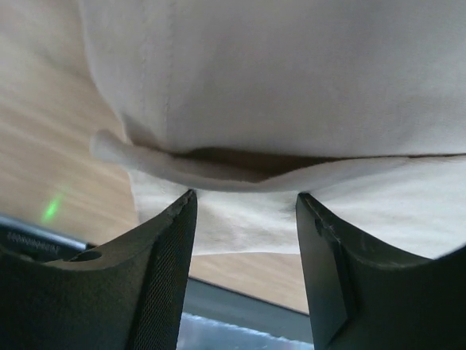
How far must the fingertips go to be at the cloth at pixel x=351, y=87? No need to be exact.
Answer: 7 cm
